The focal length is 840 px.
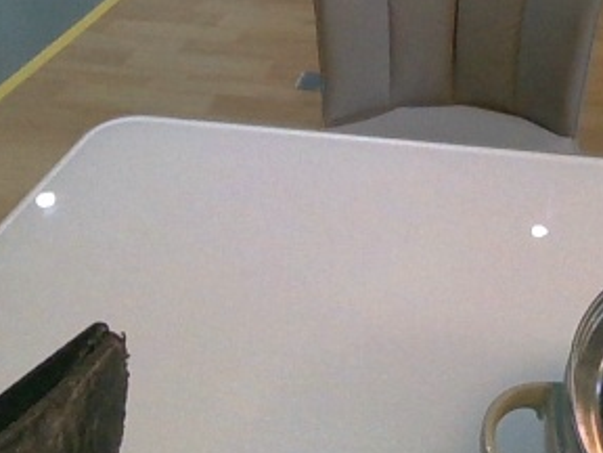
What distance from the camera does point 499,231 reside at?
27.88 inches

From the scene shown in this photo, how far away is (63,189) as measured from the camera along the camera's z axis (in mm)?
796

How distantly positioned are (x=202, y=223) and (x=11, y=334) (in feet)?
0.59

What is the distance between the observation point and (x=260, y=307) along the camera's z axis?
64.8cm

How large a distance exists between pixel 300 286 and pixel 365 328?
0.232 feet

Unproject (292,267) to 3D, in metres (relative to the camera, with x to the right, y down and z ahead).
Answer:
(-0.006, 0.032, 0.685)

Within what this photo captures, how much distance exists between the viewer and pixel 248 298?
65.6 cm

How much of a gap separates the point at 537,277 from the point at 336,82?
0.85 meters

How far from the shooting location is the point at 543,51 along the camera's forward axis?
4.498 feet

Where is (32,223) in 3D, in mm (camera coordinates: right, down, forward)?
(-232, -4, 754)

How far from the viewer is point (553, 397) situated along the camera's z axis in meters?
0.37

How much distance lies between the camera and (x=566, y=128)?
1403 millimetres

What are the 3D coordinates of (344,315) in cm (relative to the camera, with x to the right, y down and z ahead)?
(3.3, 6.6, 63.2)

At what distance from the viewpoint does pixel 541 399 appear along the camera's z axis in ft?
1.25

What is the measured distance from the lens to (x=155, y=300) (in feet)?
2.16
